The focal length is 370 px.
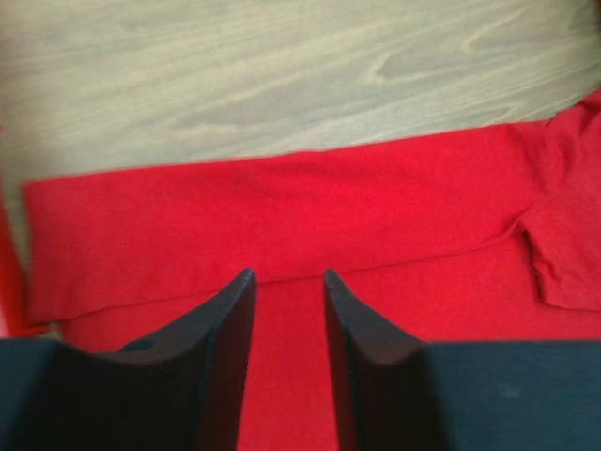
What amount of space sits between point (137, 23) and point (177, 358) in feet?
1.055

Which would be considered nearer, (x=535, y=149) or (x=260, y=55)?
(x=260, y=55)

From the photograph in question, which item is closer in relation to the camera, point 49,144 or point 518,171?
point 49,144

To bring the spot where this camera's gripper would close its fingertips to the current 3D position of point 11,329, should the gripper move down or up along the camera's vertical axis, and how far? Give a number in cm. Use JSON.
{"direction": "down", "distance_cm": 3.3}

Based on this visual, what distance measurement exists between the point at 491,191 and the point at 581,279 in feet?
0.404

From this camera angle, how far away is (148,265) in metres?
0.263

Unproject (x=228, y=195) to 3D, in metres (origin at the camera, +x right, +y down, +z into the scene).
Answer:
(-0.057, -0.026, 0.283)

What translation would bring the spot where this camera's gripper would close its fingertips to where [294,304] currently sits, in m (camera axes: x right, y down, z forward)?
(0.000, 0.039, 0.137)

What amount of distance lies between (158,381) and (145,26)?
32.5 cm

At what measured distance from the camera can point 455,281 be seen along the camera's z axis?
318 millimetres

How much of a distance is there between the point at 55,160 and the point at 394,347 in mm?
287

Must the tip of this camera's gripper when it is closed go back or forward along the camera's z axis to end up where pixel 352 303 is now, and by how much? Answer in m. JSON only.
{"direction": "back", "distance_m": 0.044}

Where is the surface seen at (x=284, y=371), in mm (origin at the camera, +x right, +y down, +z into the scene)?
(-14, 106, 276)

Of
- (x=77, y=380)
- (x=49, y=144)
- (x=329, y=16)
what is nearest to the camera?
(x=77, y=380)

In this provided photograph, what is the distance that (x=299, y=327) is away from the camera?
28.4 cm

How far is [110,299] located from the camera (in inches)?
9.98

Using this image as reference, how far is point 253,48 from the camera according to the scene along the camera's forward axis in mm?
314

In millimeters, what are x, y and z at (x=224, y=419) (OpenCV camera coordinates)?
(-21, 50, 97)

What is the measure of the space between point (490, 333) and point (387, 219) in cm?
13.5

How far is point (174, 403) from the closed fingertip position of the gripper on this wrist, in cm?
9.0

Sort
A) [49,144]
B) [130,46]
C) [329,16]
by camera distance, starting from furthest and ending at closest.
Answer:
[329,16], [130,46], [49,144]

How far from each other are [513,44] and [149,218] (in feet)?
1.286

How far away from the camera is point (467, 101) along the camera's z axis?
0.352 metres

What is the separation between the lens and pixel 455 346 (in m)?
0.033

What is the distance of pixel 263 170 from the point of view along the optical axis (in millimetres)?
290

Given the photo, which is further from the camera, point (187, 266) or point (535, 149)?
point (535, 149)

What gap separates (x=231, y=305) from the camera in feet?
0.338
